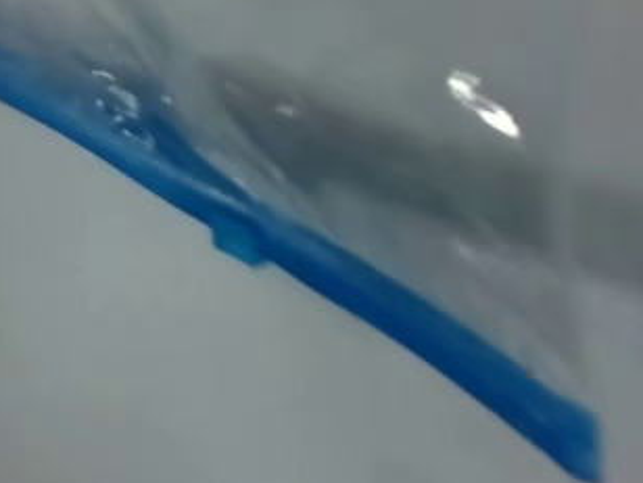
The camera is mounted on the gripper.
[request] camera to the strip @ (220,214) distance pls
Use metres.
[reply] 0.192 m
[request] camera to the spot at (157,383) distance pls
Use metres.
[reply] 0.232 m
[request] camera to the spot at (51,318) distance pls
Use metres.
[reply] 0.256 m
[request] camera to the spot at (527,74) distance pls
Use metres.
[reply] 0.150 m
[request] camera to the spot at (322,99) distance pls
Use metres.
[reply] 0.177 m
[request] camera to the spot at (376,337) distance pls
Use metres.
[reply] 0.183 m
